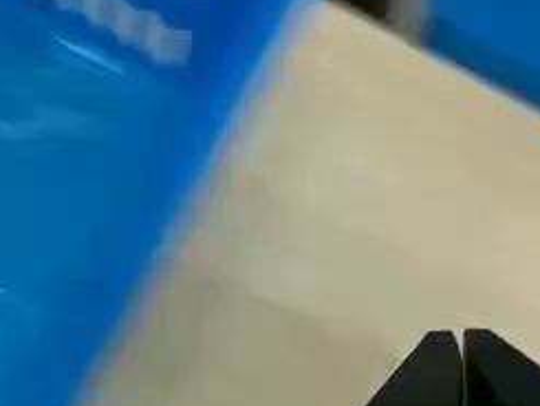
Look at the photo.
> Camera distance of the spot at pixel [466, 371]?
0.09 metres, roughly.
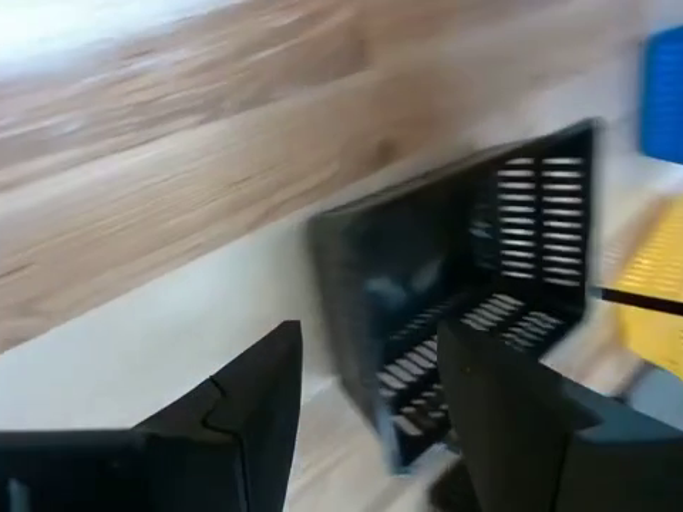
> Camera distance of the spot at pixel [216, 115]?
0.16 metres, roughly.
